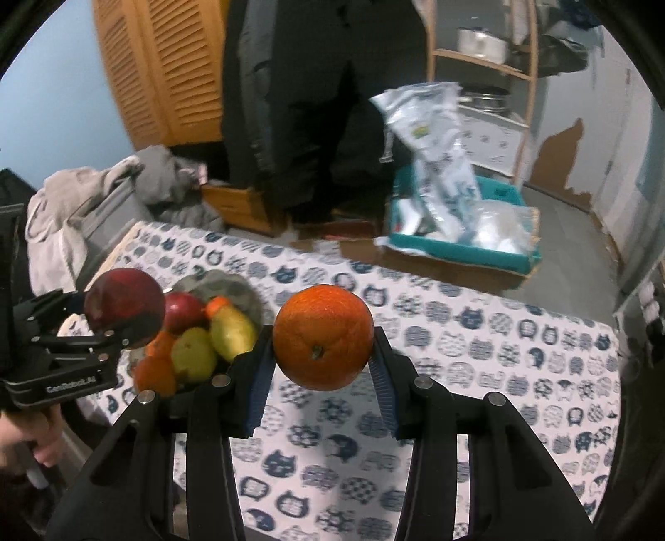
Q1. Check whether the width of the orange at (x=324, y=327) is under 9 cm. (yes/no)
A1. yes

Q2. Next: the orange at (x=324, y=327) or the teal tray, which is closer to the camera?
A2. the orange

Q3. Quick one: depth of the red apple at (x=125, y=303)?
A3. 14.4 cm

